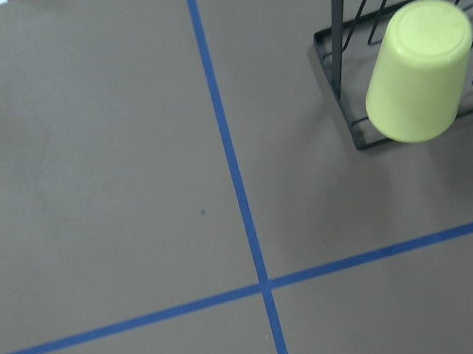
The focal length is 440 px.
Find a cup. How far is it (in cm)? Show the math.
Pixel: (412, 97)
Edges: (376, 59), (464, 81)
Span in the image = √((464 - 376)² + (81 - 59)²) = 91 px
Real span ≈ 6.6 cm
Distance from the camera = focal length · real span / span in the image = 440 · 6.6 / 91 = 31.9 cm
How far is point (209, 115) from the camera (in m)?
0.478
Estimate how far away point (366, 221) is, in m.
0.448
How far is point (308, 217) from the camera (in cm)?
45.4
